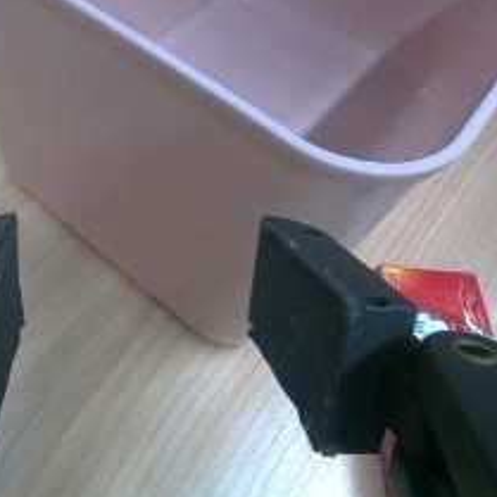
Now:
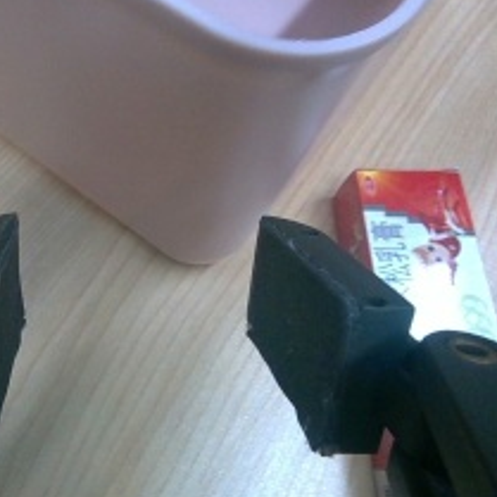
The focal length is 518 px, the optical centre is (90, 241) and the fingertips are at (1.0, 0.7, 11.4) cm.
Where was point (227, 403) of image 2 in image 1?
[252, 483]
